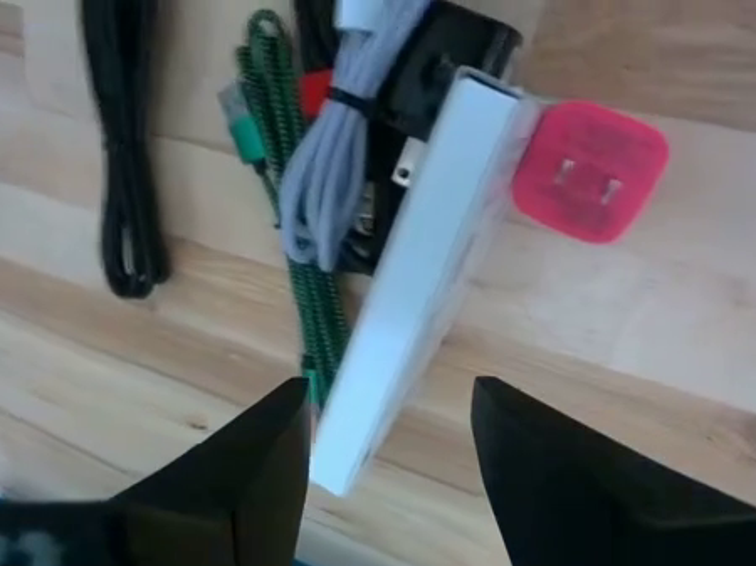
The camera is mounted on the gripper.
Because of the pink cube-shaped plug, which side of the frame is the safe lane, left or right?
Left.

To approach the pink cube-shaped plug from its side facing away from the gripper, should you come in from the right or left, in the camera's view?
Right.

